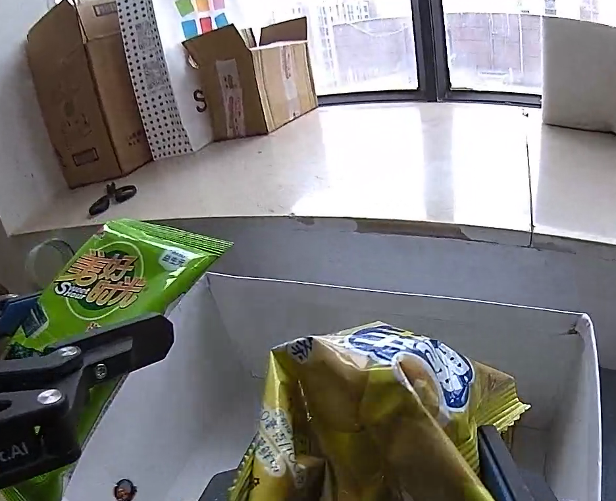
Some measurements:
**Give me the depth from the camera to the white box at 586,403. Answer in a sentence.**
Relative to the camera, the white box at 586,403 sits at a depth of 15.9 centimetres.

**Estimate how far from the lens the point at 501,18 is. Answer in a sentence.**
Seen from the camera, the point at 501,18 lies at a depth of 64.4 centimetres.

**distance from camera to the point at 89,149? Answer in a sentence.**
The distance between the lens and the point at 89,149 is 72.2 centimetres.

